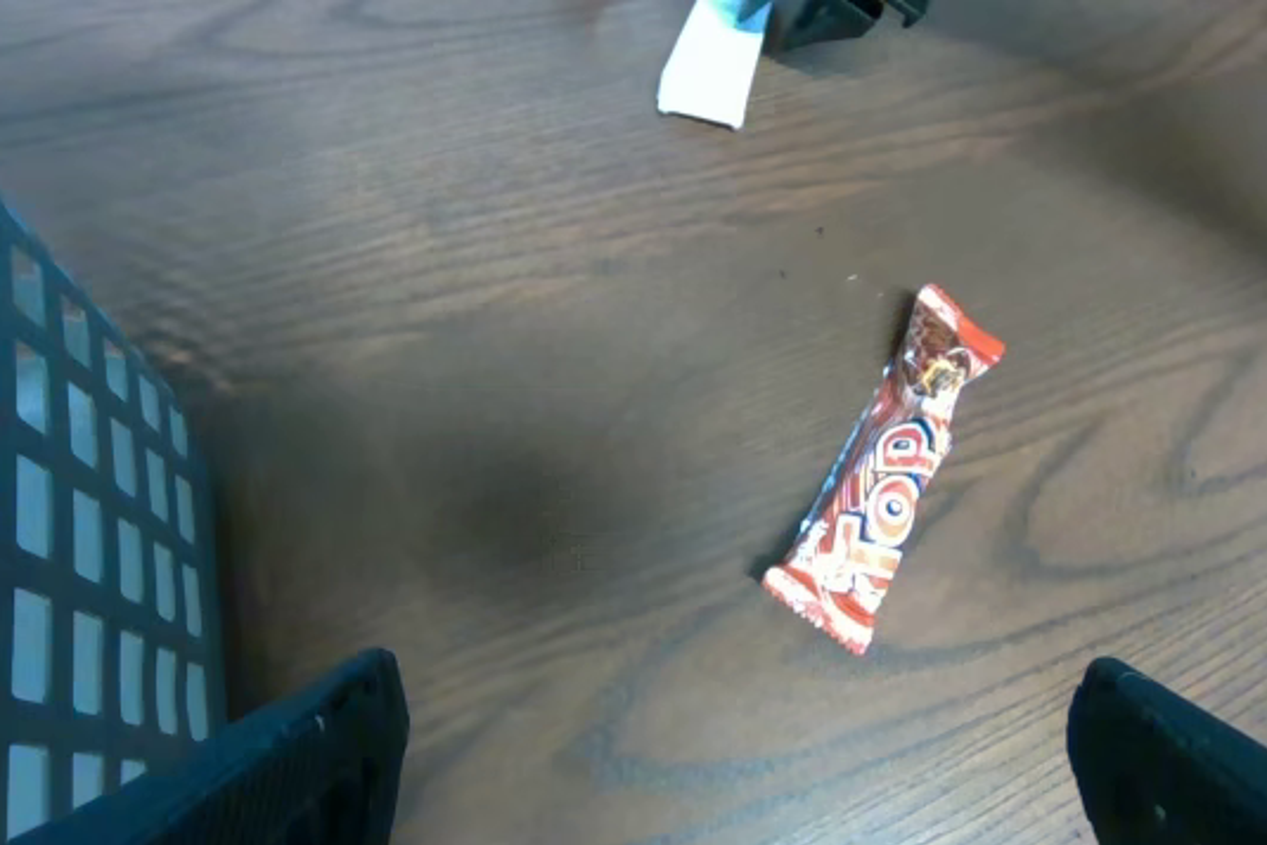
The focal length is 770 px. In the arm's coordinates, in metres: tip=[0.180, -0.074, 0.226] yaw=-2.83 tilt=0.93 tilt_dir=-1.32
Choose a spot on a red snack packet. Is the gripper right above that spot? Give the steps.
Red snack packet: pixel (834, 576)
Where the gripper would land: (687, 779)
Gap right in the picture ≈ 0.061 m
Gap up in the picture ≈ 0.082 m
Picture right, in the arm's axes = (cos(yaw), sin(yaw)) = (cos(-2.83), sin(-2.83)) = (-0.952, -0.307)
Picture up, in the arm's axes = (-sin(yaw), cos(yaw)) = (0.307, -0.952)
Move = gap right × picture right + gap up × picture up = 0.061 × (-0.952, -0.307) + 0.082 × (0.307, -0.952) = (-0.033, -0.097) m
Goal = tip + move = (0.180, -0.074) + (-0.033, -0.097) = (0.147, -0.171) m
Distance to move = √((-0.033)² + (-0.097)²) = 0.102 m
Lined up (within 0.02 m)? 0.102 ≥ 0.02, so no
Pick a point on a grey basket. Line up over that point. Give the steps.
Grey basket: pixel (103, 687)
Where the gripper would land: (687, 779)
Gap right in the picture ≈ -0.157 m
Gap up in the picture ≈ 0.014 m
Picture right, in the arm's axes = (cos(yaw), sin(yaw)) = (cos(-2.83), sin(-2.83)) = (-0.952, -0.307)
Picture up, in the arm's axes = (-sin(yaw), cos(yaw)) = (0.307, -0.952)
Move = gap right × picture right + gap up × picture up = -0.157 × (-0.952, -0.307) + 0.014 × (0.307, -0.952) = (0.154, 0.035) m
Goal = tip + move = (0.180, -0.074) + (0.154, 0.035) = (0.334, -0.039) m
Distance to move = √(0.154² + 0.035²) = 0.158 m
Lined up already (within 0.02 m)? 0.158 ≥ 0.02, so no
